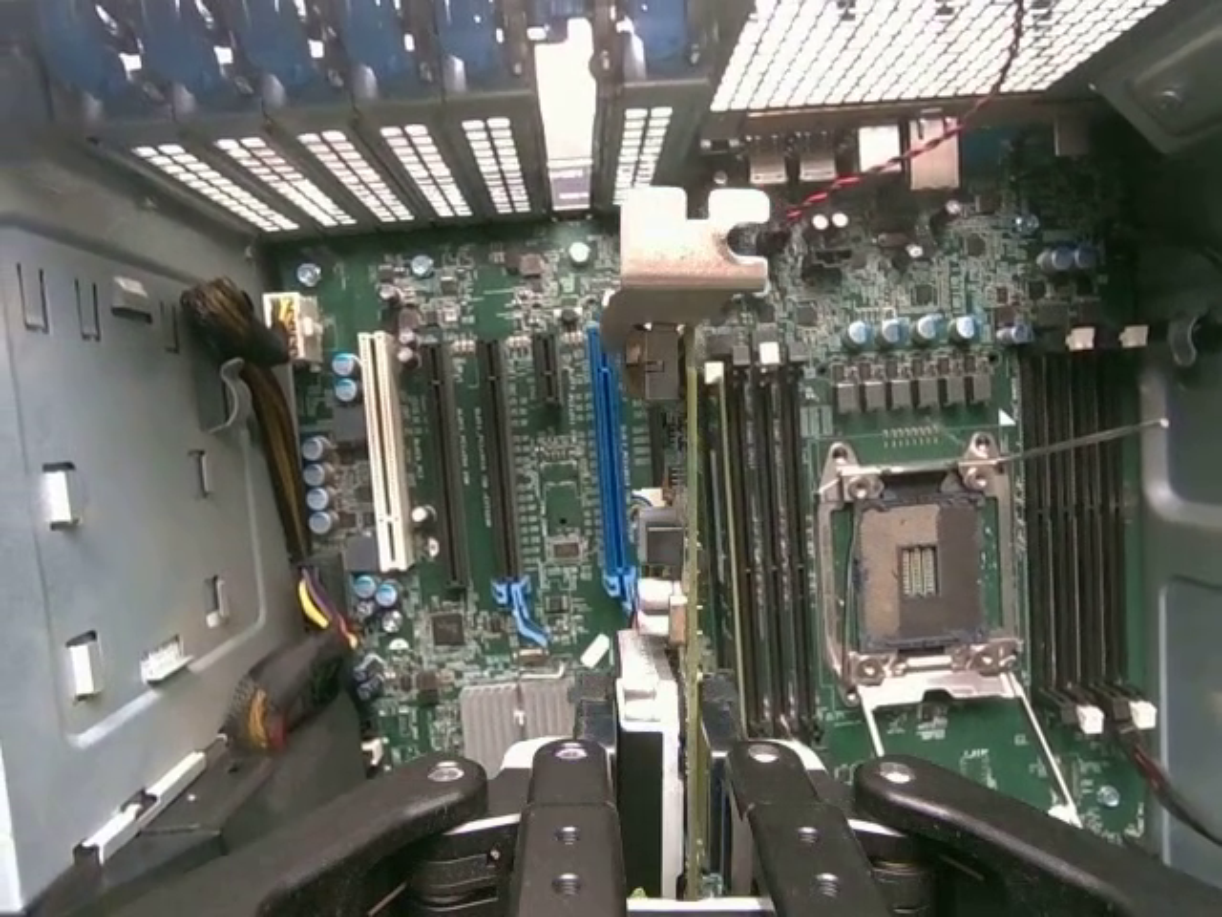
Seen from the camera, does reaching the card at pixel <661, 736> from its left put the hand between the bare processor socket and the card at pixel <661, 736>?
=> no
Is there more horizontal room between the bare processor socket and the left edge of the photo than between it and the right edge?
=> yes
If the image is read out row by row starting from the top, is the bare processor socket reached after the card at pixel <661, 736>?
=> no
